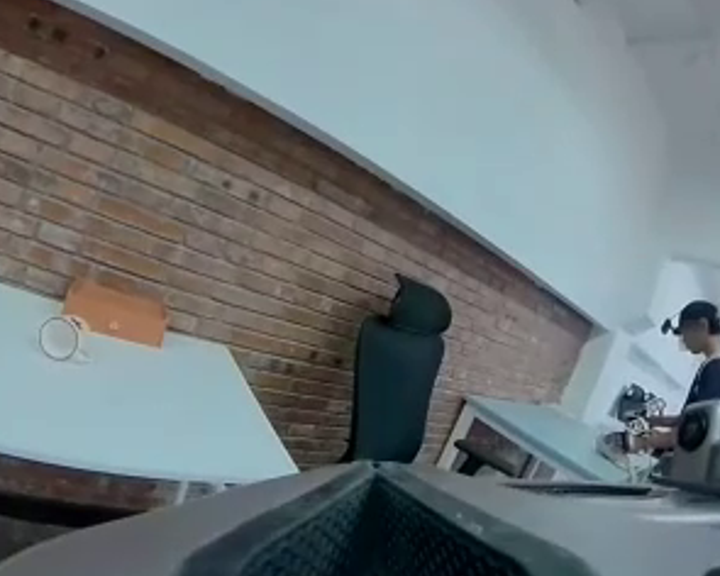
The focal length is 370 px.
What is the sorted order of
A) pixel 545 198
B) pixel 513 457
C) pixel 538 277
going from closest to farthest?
pixel 545 198
pixel 538 277
pixel 513 457

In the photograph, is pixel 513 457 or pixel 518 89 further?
pixel 513 457

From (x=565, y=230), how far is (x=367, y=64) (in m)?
1.23

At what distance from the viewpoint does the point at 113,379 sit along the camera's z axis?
58.6 cm

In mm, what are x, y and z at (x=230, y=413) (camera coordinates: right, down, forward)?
(-248, 242, 667)

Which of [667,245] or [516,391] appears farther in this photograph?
[667,245]

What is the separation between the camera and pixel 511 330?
1.79 meters

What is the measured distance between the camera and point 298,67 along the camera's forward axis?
0.83 m

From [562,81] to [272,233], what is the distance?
141.9 centimetres

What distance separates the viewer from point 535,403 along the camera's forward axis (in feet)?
7.05

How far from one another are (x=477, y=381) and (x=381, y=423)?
817 mm

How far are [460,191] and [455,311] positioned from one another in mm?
534

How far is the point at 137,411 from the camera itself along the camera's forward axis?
53.1 cm

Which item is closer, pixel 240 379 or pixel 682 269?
pixel 240 379

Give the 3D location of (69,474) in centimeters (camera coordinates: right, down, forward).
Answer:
(-85.5, 55.1, 85.4)

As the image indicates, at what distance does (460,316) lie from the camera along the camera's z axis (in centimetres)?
154.1

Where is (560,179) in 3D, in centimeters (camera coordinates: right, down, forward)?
(89.9, -48.9, 150.1)

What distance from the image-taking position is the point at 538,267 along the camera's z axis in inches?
60.90

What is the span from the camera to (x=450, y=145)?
113.5cm

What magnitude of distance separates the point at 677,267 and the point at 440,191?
8.153ft

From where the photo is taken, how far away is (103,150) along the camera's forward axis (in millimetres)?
757

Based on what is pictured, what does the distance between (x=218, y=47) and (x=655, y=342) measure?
3.89m

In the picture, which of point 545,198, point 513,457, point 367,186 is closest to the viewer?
point 367,186
